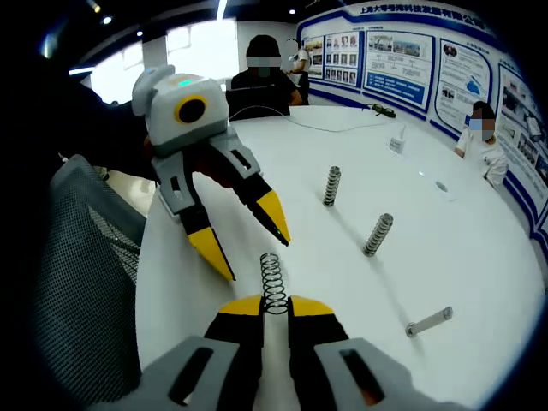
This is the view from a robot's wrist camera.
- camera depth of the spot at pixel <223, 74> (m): 3.30
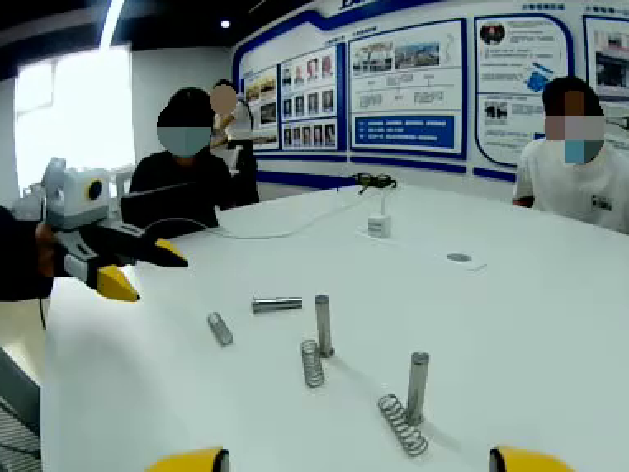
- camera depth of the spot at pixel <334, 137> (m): 3.30
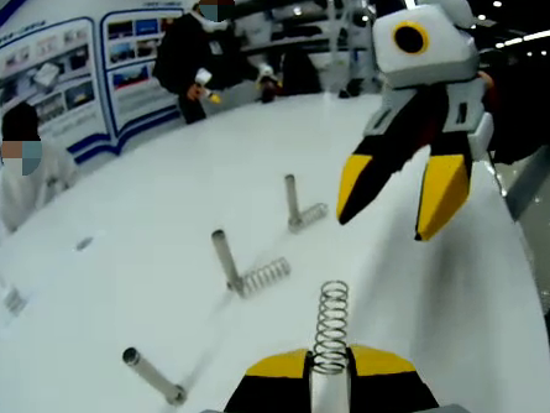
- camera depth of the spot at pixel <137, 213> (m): 0.41
